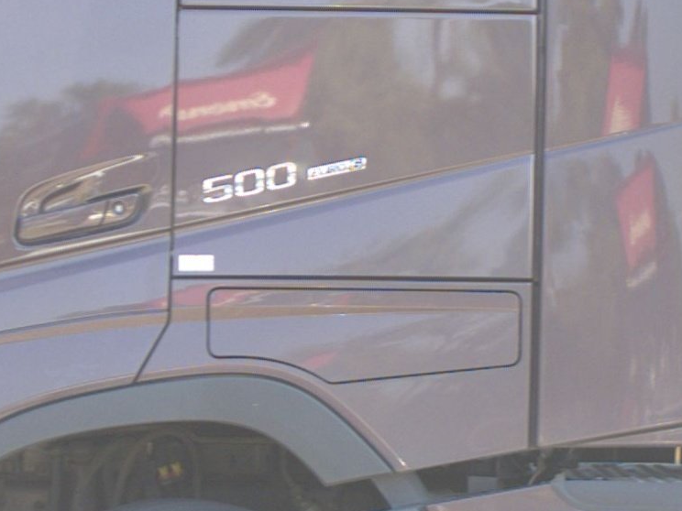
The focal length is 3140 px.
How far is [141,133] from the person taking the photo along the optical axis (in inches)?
280

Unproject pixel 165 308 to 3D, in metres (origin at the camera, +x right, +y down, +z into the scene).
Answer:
(-0.40, 0.12, 7.11)

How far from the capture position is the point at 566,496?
7.09 meters

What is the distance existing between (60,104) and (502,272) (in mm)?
1070

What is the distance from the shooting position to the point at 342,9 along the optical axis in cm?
713

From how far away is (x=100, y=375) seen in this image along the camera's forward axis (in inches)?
279

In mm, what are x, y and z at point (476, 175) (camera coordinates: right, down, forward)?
(305, -180, 7130)

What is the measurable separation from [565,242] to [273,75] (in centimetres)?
76

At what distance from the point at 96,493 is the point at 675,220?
162 centimetres

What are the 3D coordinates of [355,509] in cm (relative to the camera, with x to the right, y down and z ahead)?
(4, 63, 784)

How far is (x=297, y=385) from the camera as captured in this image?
711 centimetres

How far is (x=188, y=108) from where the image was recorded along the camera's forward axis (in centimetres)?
710

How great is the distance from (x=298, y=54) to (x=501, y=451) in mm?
1004

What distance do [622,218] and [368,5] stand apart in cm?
75

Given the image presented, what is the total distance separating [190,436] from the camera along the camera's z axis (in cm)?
700

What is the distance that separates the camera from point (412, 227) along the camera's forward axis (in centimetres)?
710

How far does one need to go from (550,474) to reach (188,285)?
92 centimetres

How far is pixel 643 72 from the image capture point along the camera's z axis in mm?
7100
